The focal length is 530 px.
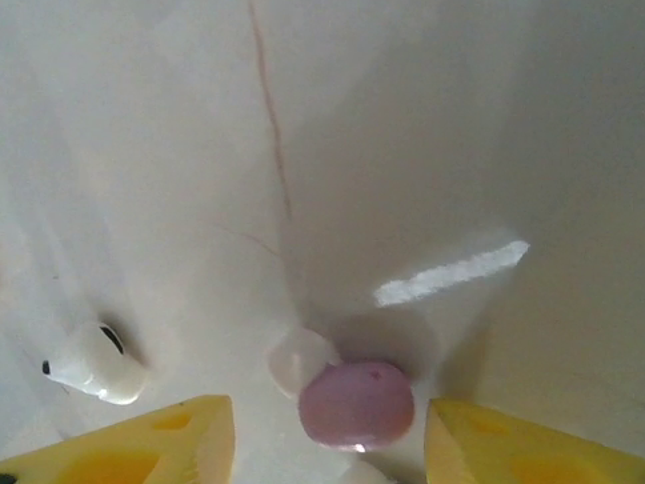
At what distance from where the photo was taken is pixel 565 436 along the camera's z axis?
7.4 centimetres

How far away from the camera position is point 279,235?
0.291 feet

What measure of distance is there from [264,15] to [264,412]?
0.089 metres

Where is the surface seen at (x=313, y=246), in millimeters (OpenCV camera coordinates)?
(-1, 1, 87)

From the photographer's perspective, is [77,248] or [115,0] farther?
[77,248]

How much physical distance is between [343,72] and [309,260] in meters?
0.033

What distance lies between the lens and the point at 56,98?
92 millimetres

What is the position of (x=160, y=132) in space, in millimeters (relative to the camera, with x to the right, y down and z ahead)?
(-27, -18, 87)

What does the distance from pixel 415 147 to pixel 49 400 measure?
0.535 ft

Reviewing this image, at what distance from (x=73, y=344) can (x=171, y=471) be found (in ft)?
0.229

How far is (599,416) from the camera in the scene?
82 millimetres

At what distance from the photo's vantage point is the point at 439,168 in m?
0.070

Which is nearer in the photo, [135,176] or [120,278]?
[135,176]

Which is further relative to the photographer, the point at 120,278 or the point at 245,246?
the point at 120,278

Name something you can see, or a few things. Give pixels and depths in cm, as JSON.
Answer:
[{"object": "purple earbud", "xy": [356, 403], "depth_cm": 8.9}, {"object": "worktop", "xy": [432, 74], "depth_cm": 6.3}]

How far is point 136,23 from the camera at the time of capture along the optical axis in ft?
0.251

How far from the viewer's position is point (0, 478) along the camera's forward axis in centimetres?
6.3

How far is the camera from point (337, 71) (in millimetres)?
68
